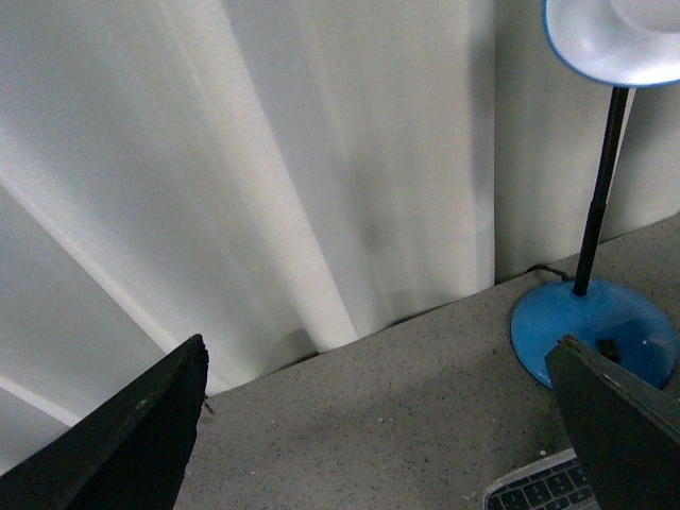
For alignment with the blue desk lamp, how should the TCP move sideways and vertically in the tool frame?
13.5 centimetres right; 5.9 centimetres up.
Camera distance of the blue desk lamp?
About 21.3 centimetres.
